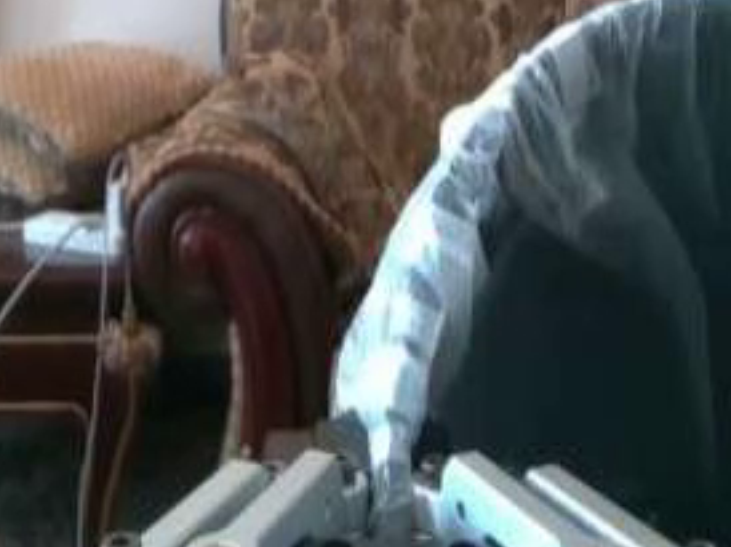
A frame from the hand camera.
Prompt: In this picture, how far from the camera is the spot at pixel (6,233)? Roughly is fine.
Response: 156 cm.

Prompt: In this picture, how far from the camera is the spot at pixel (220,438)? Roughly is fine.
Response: 150 cm.

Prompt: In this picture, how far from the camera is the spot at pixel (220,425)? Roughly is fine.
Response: 149 cm.

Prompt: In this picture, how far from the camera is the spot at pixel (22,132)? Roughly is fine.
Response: 169 cm.

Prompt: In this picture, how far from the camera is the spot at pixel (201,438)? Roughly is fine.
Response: 151 cm.

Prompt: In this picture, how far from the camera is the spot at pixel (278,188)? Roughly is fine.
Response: 139 cm.

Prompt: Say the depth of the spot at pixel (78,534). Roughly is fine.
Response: 160 cm.

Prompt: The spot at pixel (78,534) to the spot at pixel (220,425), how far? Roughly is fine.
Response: 34 cm.

